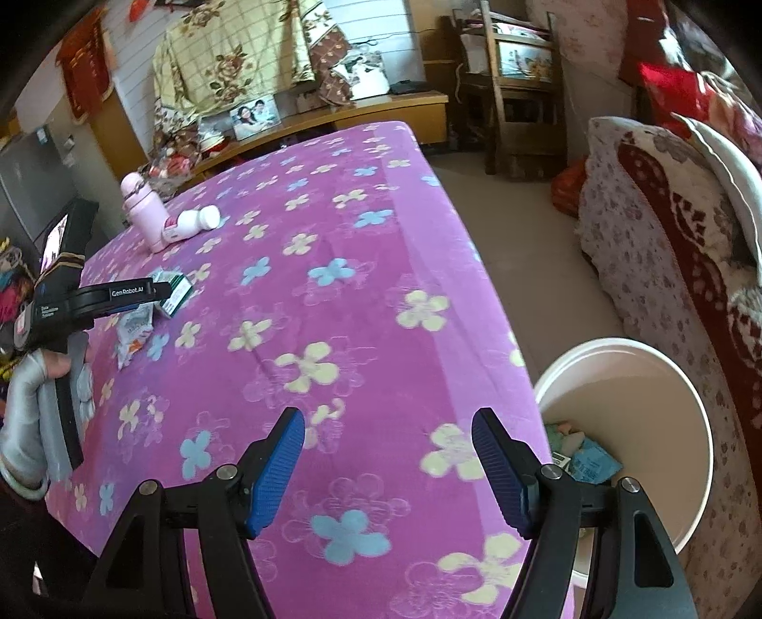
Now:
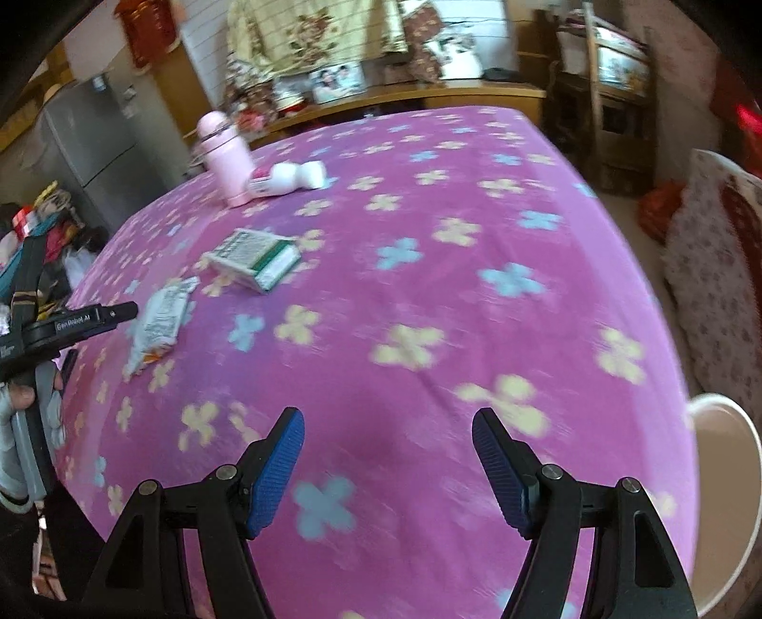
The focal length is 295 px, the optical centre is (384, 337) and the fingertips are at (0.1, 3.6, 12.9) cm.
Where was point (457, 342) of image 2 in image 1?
[282, 326]
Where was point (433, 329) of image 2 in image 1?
[267, 320]
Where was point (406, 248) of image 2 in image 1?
[262, 265]
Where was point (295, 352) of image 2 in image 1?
[185, 354]
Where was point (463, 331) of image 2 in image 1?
[287, 317]
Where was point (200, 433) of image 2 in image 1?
[130, 423]
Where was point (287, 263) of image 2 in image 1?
[184, 292]
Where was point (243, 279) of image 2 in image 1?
[156, 309]
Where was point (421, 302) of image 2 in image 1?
[262, 302]
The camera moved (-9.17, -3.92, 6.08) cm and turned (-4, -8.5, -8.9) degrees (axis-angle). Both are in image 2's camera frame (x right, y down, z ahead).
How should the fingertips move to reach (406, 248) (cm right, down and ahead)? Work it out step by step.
In image 1: (262, 265)
Lens distortion: too large to triangulate
Depth by eye ≈ 24.1 cm
Right of the camera ≈ 1.9 cm
Down from the camera ≈ -7.5 cm
From the fingertips = (right, down, depth) − fingertips = (1.9, -7.5, 24.1) − (0.1, 3.6, 12.9) = (1.8, -11.1, 11.2) cm
Would closing now pinch that exact spot? no
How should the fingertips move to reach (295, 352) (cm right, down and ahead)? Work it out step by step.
In image 1: (185, 354)
Lens distortion: too large to triangulate
Depth by eye ≈ 20.5 cm
Right of the camera ≈ -6.4 cm
Down from the camera ≈ 1.0 cm
From the fingertips = (right, down, depth) − fingertips = (-6.4, 1.0, 20.5) − (0.1, 3.6, 12.9) = (-6.5, -2.6, 7.6) cm
Would closing now pinch that exact spot? no
